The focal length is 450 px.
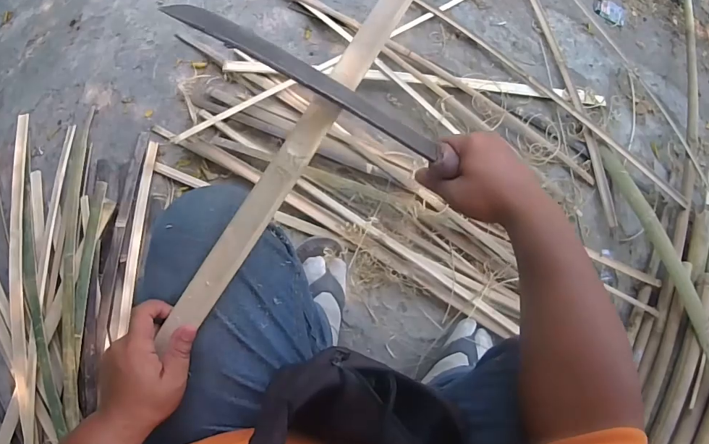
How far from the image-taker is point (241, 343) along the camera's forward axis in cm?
41.1

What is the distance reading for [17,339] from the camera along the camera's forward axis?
0.651 metres

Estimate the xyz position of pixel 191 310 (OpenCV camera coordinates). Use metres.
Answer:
(-0.150, 0.084, 0.391)

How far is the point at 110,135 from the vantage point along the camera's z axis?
0.849 metres

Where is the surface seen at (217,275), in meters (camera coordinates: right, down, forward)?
(-0.124, 0.050, 0.393)

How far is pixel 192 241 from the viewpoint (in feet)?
1.335

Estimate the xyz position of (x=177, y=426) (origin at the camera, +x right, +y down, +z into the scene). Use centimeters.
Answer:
(-16.8, 20.9, 38.8)

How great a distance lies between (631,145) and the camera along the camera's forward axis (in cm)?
94.9

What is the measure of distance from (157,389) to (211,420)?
79mm

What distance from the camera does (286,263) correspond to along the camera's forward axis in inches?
18.18

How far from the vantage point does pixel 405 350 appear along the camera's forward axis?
805 millimetres

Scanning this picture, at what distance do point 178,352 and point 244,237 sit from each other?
12.4 centimetres

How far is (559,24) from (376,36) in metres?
0.926

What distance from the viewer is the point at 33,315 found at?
0.675m

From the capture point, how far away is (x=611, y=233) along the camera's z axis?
2.939 feet
